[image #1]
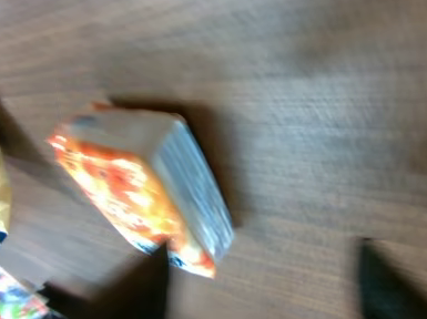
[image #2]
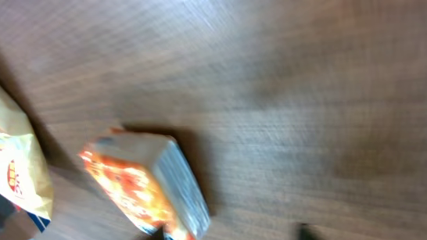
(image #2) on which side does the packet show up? left
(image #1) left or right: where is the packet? left
